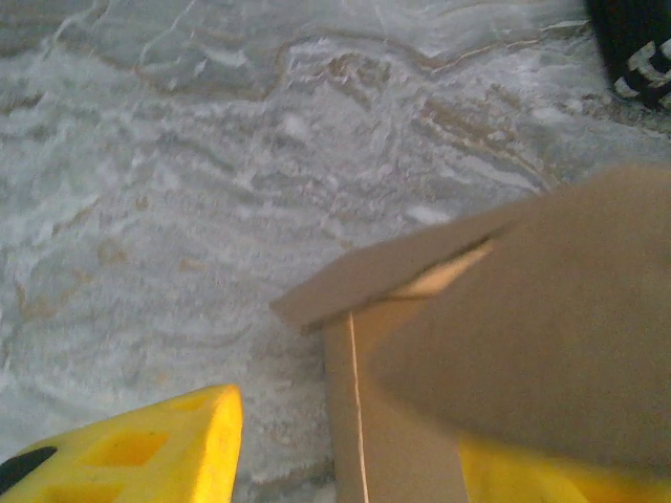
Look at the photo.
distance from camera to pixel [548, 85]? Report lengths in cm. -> 35.4 centimetres
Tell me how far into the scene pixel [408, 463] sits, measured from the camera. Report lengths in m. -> 0.230 metres
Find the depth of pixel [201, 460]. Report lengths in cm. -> 7.0 centimetres
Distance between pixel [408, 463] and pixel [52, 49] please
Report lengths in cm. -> 33.3 centimetres
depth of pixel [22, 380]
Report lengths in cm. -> 20.2 centimetres
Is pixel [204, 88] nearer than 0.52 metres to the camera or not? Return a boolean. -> true
